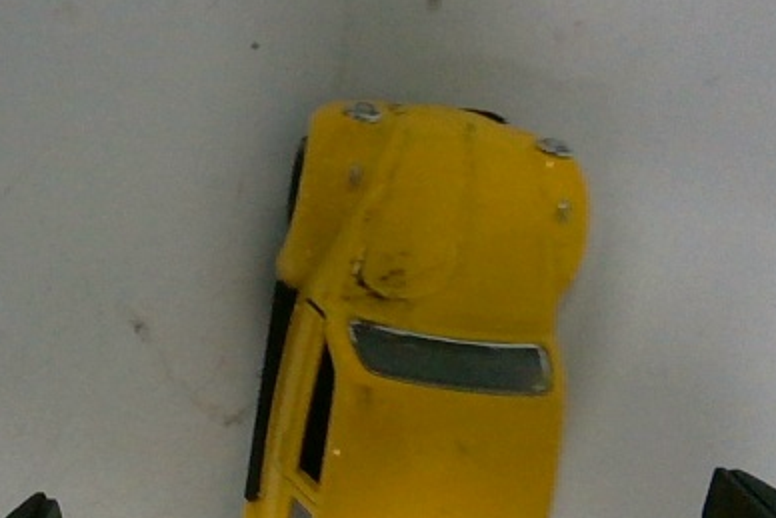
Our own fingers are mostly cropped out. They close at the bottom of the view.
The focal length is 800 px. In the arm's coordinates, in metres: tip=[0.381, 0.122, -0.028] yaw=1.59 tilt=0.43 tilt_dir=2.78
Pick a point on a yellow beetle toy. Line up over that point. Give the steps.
Yellow beetle toy: pixel (417, 413)
Where the gripper would land: (346, 497)
Gap right in the image ~ 0.009 m
Gap up in the image ~ 0.011 m
Image right, in the arm's axes = (cos(yaw), sin(yaw)) = (cos(1.59), sin(1.59)) = (-0.019, 1.000)
Image up, in the arm's axes = (-sin(yaw), cos(yaw)) = (-1.000, -0.019)
Move = gap right * image right + gap up * image up = 0.009 * (-0.019, 1.000) + 0.011 * (-1.000, -0.019) = (-0.011, 0.009) m
Target = tip + move = (0.381, 0.122) + (-0.011, 0.009) = (0.370, 0.131) m
Distance to move = sqrt((-0.011)**2 + 0.009**2) = 0.014 m
Lined up before moving (within 0.02 m)? 0.014 < 0.02, so yes
